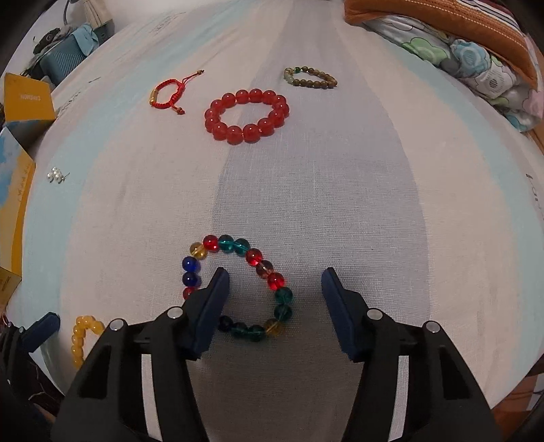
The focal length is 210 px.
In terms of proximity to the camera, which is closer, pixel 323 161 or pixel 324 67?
pixel 323 161

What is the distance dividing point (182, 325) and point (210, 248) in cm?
5.6

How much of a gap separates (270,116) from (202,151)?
62 mm

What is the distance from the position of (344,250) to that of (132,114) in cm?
26.2

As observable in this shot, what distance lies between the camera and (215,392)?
8.5 centimetres

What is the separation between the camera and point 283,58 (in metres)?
0.24

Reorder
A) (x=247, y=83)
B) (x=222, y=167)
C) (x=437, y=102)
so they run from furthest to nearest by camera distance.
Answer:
(x=437, y=102)
(x=247, y=83)
(x=222, y=167)

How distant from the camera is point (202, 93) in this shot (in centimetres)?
18.9

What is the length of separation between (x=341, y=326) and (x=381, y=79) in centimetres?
31.9

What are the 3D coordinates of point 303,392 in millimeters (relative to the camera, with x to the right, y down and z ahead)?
(14, 94, 87)

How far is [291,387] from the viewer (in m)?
0.09

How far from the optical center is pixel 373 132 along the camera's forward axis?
0.541 feet

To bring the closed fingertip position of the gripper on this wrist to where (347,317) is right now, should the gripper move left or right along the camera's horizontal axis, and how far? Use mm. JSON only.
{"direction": "right", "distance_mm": 27}

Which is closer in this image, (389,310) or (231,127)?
(389,310)

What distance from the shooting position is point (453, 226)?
0.13 metres

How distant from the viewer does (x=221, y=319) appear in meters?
0.10

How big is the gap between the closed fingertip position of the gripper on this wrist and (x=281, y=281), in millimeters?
19

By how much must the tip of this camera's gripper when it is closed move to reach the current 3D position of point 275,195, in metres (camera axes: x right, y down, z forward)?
(-0.002, -0.053, 0.005)

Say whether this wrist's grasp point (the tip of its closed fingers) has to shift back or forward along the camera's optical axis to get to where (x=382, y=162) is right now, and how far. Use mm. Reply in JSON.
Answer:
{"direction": "forward", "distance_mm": 21}

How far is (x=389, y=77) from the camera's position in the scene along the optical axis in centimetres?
23.5

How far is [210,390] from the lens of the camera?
86mm

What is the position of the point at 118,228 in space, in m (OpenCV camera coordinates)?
(-0.117, 0.005, 0.123)

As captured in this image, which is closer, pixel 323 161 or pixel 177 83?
pixel 323 161

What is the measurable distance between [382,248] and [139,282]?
15.7 centimetres

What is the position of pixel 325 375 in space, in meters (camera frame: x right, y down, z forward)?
(0.027, 0.085, 0.091)

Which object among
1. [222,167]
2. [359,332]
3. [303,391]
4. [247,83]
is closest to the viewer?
[359,332]

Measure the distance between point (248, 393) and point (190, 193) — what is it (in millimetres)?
131
